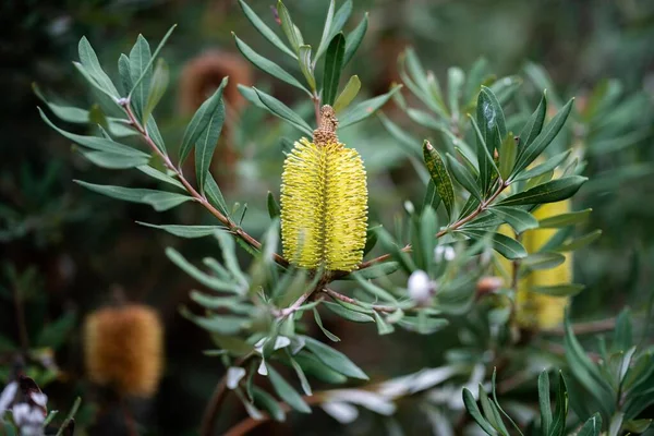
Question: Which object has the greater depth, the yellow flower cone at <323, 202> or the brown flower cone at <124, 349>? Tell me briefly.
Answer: the brown flower cone

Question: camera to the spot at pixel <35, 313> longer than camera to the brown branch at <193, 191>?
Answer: yes

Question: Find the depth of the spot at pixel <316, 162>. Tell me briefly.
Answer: It's about 68 centimetres away.

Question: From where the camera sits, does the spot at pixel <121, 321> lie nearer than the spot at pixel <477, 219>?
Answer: no

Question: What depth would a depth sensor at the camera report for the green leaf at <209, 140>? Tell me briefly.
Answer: It's 69 centimetres away.

